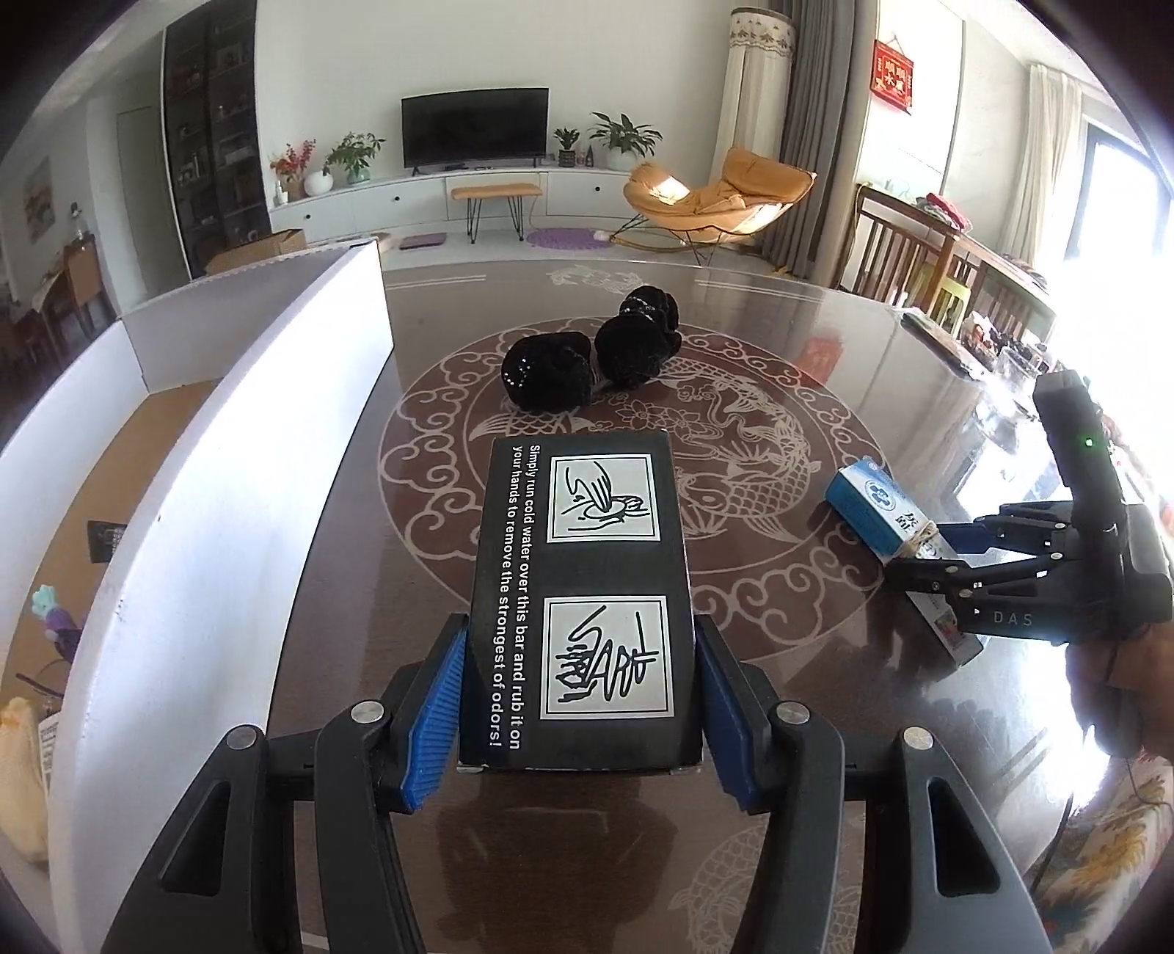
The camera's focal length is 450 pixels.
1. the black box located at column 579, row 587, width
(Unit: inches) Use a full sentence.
Measured across, the black box located at column 579, row 587 comes to 2.0 in.
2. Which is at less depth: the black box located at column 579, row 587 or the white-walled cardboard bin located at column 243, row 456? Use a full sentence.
The nearer to the camera, of the black box located at column 579, row 587 and the white-walled cardboard bin located at column 243, row 456, is the black box.
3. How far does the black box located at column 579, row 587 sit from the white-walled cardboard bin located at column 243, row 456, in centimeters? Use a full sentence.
As the crow flies, the white-walled cardboard bin located at column 243, row 456 to the black box located at column 579, row 587 is 14.5 cm.
